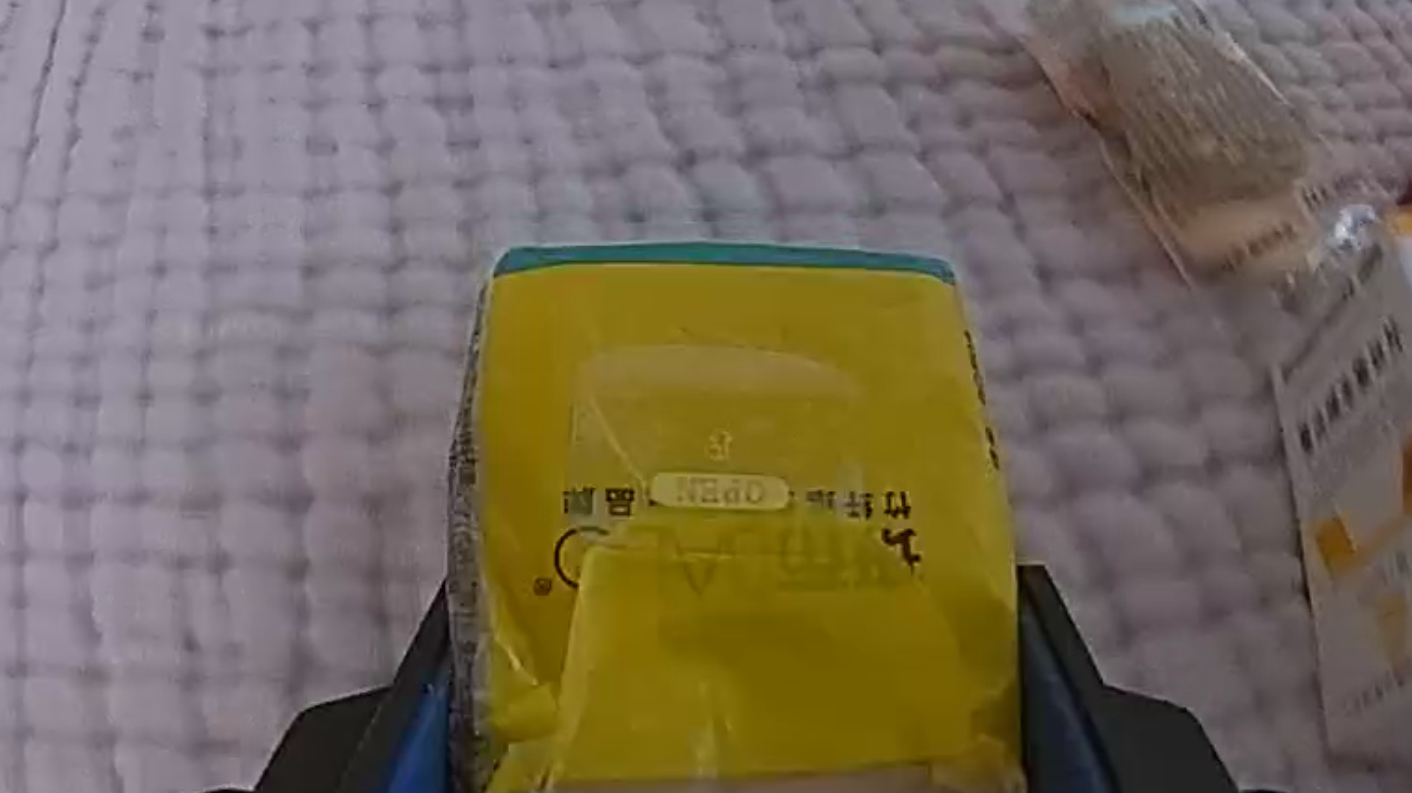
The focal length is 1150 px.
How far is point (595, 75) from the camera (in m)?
0.196
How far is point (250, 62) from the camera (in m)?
0.195
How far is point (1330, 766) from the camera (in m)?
0.132
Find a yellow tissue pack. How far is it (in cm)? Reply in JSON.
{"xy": [731, 546], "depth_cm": 10.3}
